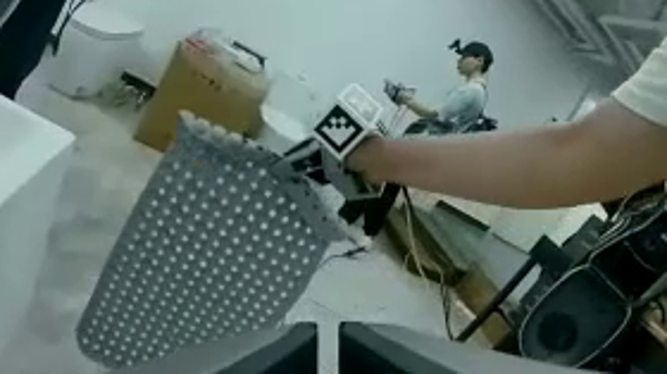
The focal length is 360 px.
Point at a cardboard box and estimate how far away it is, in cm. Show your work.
Position in the image: (210, 84)
Opposite edges: (157, 85), (253, 133)
Size in the image = √((253 − 157)² + (133 − 85)²) = 107 px
True size ≈ 60.6 cm
Distance from the camera = focal length × true size ÷ size in the image = 360 × 60.6 ÷ 107 = 203.9 cm
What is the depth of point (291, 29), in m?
2.597
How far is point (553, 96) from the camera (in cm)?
333.4
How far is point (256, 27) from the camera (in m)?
2.540
